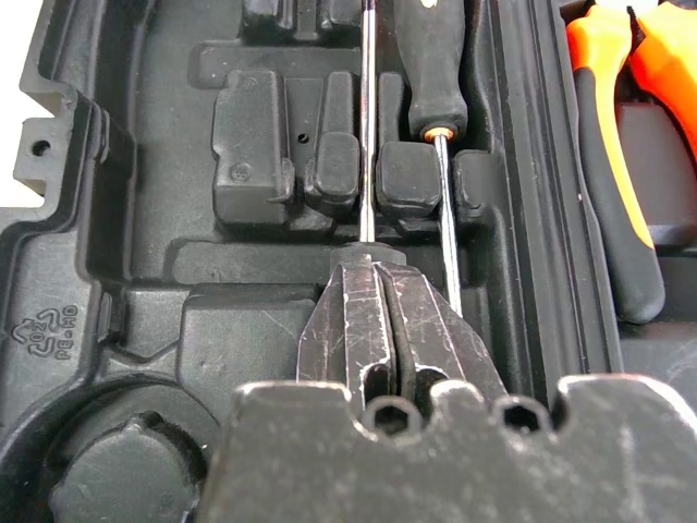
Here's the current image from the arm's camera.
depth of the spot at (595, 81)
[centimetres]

13.0 cm

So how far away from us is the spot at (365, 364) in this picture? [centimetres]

6.2 cm

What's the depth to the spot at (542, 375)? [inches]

3.9 in

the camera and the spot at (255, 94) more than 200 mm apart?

no

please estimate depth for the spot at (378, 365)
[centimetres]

6.2 cm

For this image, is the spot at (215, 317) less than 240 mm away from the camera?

yes

